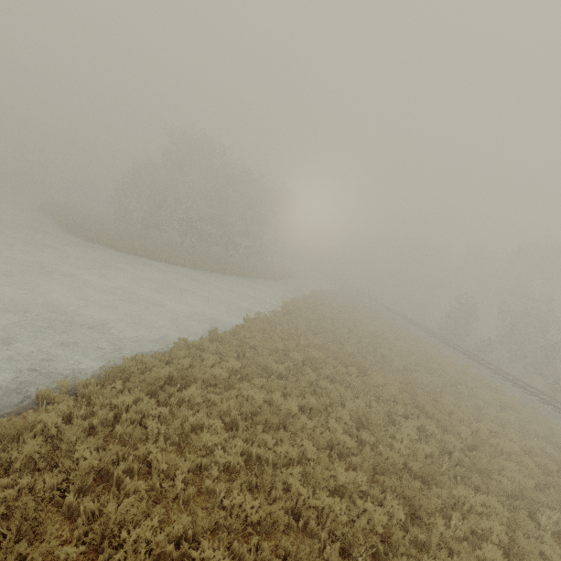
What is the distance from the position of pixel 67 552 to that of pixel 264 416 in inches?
174

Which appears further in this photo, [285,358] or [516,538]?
[285,358]

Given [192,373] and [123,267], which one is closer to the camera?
[192,373]

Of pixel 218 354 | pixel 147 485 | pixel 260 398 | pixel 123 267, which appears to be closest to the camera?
pixel 147 485

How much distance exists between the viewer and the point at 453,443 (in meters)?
9.80

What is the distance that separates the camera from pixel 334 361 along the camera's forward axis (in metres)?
14.9

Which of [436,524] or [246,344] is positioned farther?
[246,344]

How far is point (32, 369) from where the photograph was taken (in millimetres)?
7958

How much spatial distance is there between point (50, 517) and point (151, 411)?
2.55 meters

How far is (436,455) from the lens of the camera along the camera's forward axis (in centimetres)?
901

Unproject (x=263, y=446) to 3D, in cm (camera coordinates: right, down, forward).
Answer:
(-43, 411, 727)

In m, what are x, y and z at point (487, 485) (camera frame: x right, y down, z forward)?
(5.65, 5.60, 8.05)

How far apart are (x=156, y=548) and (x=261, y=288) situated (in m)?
28.7

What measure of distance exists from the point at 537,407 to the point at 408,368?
692 cm

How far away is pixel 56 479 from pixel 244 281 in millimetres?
29241

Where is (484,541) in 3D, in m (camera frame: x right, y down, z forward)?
(4.57, 5.85, 6.61)

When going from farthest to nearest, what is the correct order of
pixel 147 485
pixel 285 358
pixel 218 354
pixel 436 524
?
pixel 285 358 > pixel 218 354 > pixel 436 524 > pixel 147 485

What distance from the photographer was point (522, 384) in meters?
20.7

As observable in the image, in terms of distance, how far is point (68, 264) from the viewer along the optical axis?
759 inches

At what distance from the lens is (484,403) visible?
52.0ft
